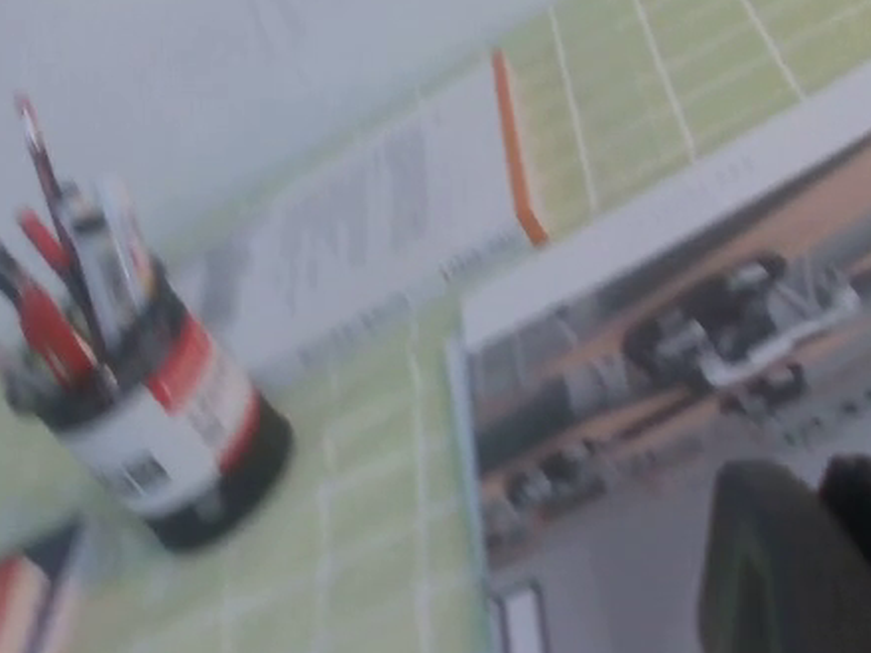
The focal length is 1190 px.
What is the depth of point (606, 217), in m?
0.53
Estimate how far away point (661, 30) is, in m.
0.64
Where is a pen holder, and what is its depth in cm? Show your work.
Location: (185, 441)
Opposite edges: (104, 485), (231, 357)
Span in pixels = √((231 − 104)² + (485 − 357)²) = 180 px
Physical span ≈ 8.0 cm
Depth = focal length × physical span ÷ span in pixels = 1190 × 8.0 ÷ 180 = 52.9 cm
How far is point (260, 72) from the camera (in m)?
0.80
